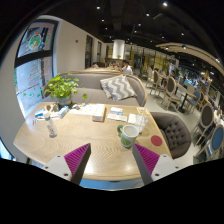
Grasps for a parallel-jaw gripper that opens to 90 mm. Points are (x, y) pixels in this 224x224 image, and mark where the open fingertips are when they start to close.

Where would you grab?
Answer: [[42, 117], [51, 116]]

